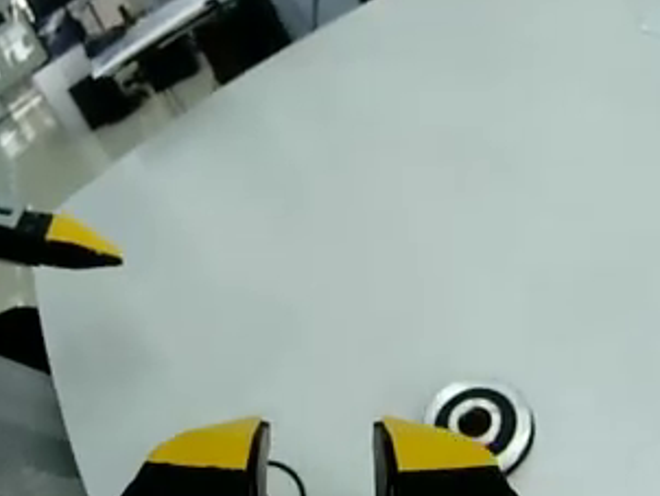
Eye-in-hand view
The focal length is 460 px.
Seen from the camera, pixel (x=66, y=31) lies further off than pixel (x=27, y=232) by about 2.818 m.
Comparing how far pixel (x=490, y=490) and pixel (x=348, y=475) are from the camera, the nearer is pixel (x=490, y=490).
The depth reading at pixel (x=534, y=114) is 0.306 m.
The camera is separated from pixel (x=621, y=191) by 0.227 m.
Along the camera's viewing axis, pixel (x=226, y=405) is 0.223 m out.
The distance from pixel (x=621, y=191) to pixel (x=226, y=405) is 0.246 m.
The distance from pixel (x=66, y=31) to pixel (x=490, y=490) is 4.093 m.
